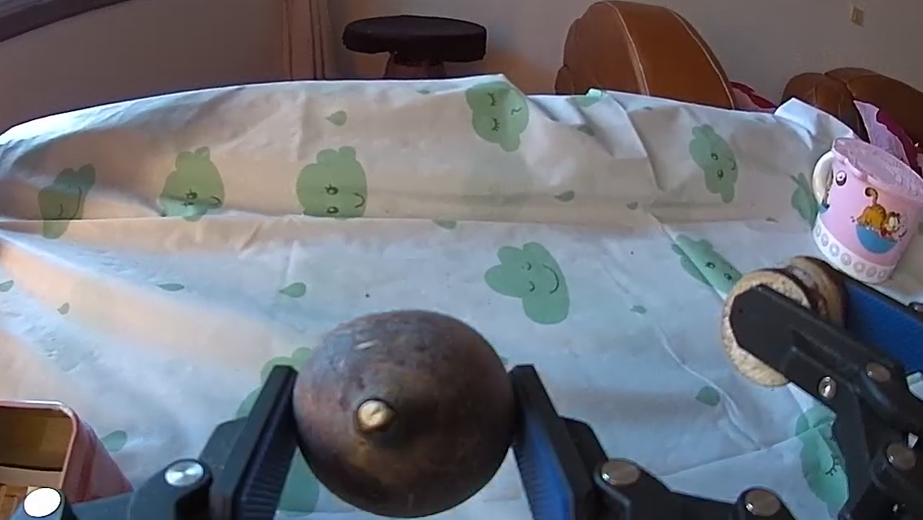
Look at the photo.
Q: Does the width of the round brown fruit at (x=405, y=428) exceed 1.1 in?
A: Yes.
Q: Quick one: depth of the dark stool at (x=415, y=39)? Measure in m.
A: About 1.820 m.
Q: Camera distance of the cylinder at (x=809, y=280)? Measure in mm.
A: About 101 mm.
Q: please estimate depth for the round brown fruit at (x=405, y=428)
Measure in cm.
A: About 8.7 cm.
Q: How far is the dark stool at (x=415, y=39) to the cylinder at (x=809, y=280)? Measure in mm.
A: About 1908 mm.
